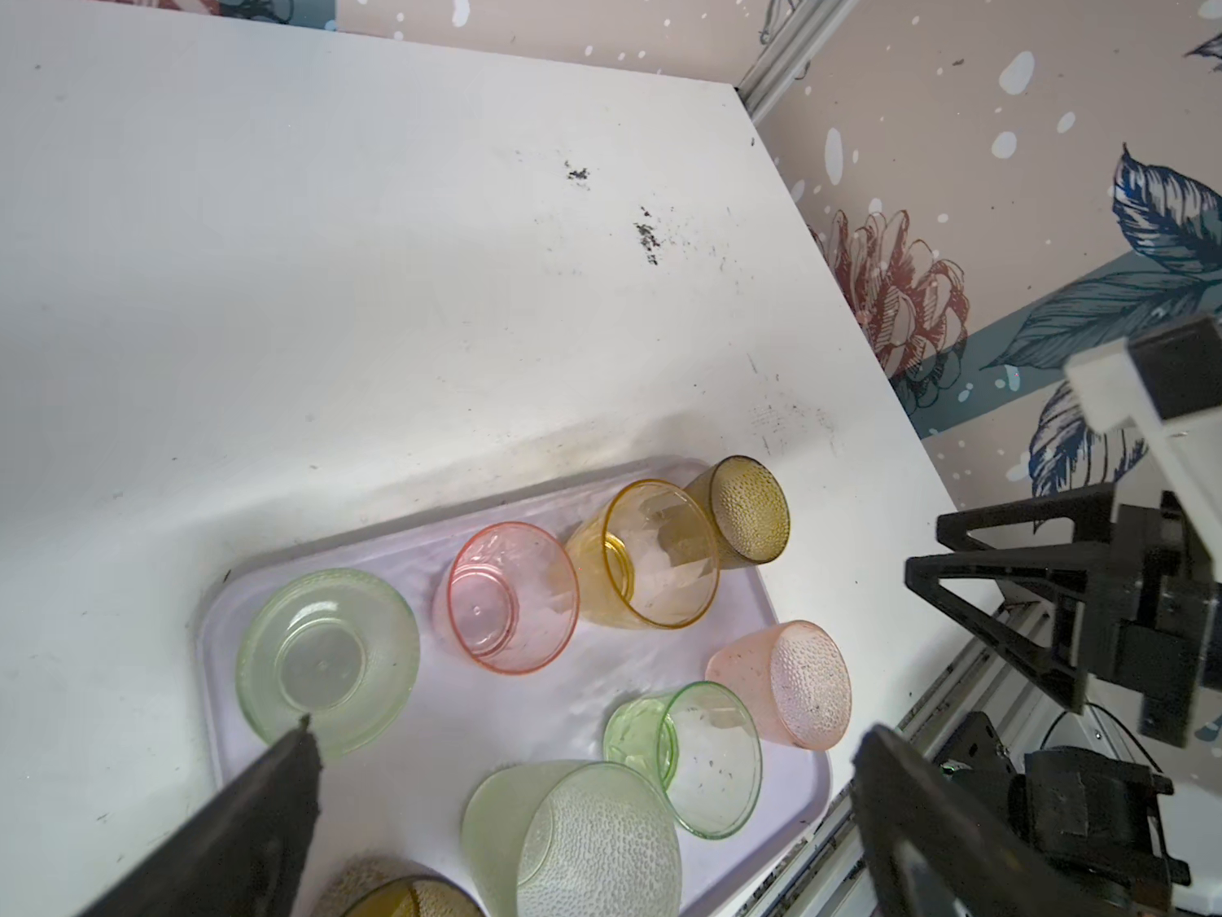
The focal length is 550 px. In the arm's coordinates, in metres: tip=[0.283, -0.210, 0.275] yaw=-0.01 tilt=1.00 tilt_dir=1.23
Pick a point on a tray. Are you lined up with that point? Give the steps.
Tray: at (477, 721)
Where the gripper would land, going straight down: (365, 739)
Offset right in the picture ≈ 0.063 m
Offset up in the picture ≈ 0.008 m
Picture right, in the arm's axes = (cos(yaw), sin(yaw)) = (cos(-0.01), sin(-0.01)) = (1.000, -0.010)
Picture up, in the arm's axes = (-sin(yaw), cos(yaw)) = (0.010, 1.000)
Move = offset right * picture right + offset up * picture up = 0.063 * (1.000, -0.010) + 0.008 * (0.010, 1.000) = (0.063, 0.007) m
Target = tip + move = (0.283, -0.210) + (0.063, 0.007) = (0.346, -0.203) m
Distance to move = sqrt(0.063^2 + 0.007^2) = 0.063 m
Lined up (within 0.02 m)? 0.063 >= 0.02, so no
